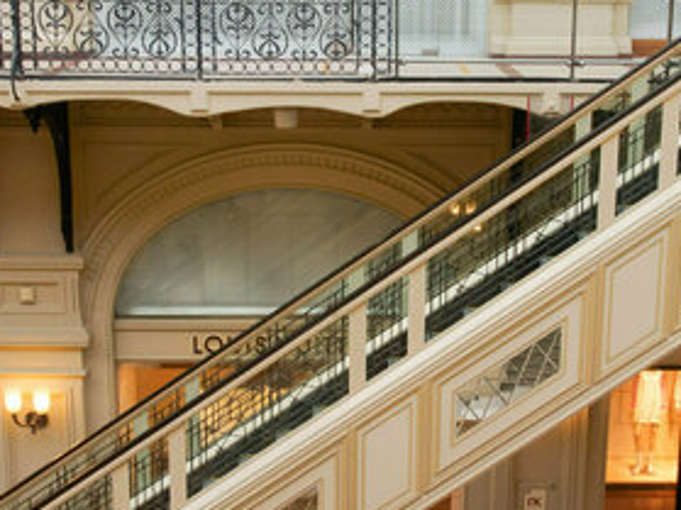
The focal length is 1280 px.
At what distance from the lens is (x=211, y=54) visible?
8668 millimetres

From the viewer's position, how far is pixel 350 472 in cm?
692

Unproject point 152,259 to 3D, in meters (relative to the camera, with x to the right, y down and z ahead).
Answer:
(-1.44, 0.04, 9.90)

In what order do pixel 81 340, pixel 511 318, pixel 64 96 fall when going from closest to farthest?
pixel 511 318, pixel 64 96, pixel 81 340

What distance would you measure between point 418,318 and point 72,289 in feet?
12.3

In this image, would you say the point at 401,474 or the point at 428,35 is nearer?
the point at 401,474

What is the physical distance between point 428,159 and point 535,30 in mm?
1236

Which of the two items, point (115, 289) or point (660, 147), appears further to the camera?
point (115, 289)

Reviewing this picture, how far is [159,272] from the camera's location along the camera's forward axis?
9927 mm

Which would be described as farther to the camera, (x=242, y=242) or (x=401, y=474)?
(x=242, y=242)

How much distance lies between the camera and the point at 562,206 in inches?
278

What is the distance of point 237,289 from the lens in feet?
32.7

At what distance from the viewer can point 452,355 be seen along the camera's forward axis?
22.2 ft

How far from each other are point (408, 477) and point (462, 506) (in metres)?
3.66

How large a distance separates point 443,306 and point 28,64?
11.0ft

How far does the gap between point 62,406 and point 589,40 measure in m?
4.81

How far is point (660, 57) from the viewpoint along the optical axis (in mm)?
7098

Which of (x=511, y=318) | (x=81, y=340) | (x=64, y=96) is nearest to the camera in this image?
(x=511, y=318)

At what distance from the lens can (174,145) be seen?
9557 millimetres

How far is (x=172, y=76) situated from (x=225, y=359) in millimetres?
1963

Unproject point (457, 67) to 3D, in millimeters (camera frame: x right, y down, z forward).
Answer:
(787, -1258, 8636)

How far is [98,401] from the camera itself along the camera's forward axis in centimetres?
1001

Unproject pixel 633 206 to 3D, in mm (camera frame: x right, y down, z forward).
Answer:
(1559, -259, 6808)
